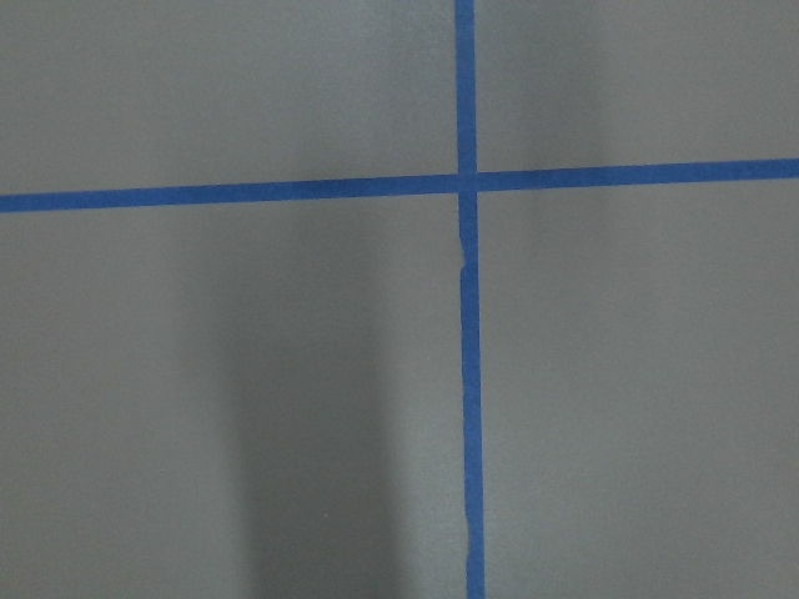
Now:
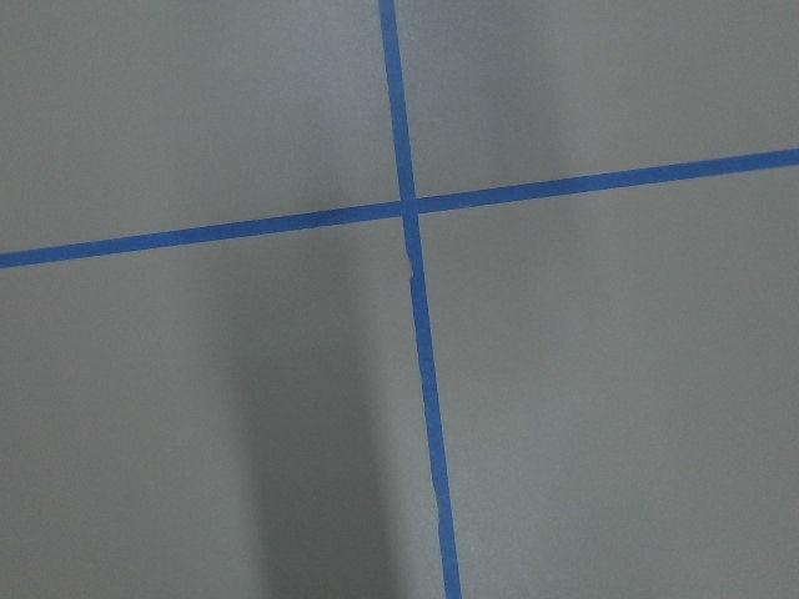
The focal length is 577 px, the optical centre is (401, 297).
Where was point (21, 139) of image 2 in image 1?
[1, 57]
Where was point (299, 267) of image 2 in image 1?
[328, 244]
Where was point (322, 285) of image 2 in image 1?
[355, 267]
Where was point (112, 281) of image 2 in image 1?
[103, 240]
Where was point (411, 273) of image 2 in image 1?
[462, 263]
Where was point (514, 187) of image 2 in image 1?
[598, 170]
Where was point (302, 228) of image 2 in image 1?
[336, 197]
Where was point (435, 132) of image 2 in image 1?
[507, 93]
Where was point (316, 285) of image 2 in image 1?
[347, 266]
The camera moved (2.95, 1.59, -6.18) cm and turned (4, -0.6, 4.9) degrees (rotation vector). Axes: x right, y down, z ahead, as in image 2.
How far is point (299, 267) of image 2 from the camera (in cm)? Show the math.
Match in image 1: (328, 244)
Lens distortion: small
Corrected for the turn = (328, 244) rotated by (-4, 0.6, -4.9) degrees = (332, 291)
Shift in x = 332 - 299 = 33 px
Pixels from centre = 332 - 401 = -69 px
Depth = (focal length × move right - pixels from centre × move ahead) / shift = (577 × 2.95 - (-69) × (-6.18)) / 33 = (1702.15 - 426.42) / 33 = 1275.73 / 33 = 38.7 cm
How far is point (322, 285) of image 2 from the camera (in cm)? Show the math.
Match in image 1: (355, 267)
Lens distortion: small
Corrected for the turn = (355, 267) rotated by (-4, 0.6, -4.9) degrees = (360, 311)
Shift in x = 360 - 322 = 38 px
Pixels from centre = 360 - 401 = -41 px
Depth = (focal length × move right - pixels from centre × move ahead) / shift = (577 × 2.95 - (-41) × (-6.18)) / 38 = (1702.15 - 253.38) / 38 = 1448.77 / 38 = 38.1 cm
